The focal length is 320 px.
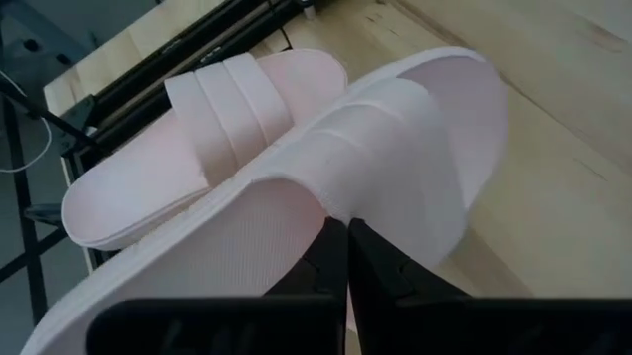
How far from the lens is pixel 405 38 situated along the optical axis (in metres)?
0.33

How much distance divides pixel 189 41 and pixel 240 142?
0.25 m

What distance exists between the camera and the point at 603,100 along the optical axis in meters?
0.25

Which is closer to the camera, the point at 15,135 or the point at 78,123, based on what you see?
the point at 78,123

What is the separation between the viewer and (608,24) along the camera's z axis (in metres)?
0.28

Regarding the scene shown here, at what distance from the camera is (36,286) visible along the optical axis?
1.43m

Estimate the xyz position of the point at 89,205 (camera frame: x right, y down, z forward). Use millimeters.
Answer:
(-178, 22, 252)

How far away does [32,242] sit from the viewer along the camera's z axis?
1.55 meters

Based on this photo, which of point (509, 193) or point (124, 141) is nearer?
point (509, 193)

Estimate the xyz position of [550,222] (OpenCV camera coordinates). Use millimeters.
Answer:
(168, 33, 227)

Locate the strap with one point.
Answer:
(331,192)

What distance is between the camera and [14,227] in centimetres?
163.2

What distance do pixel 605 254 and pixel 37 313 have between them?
6.109ft

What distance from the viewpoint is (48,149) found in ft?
5.61

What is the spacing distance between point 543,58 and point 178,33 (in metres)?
0.39

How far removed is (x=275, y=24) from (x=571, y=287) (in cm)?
37.4

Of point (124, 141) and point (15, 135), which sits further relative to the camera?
point (15, 135)

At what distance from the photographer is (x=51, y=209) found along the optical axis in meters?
0.31
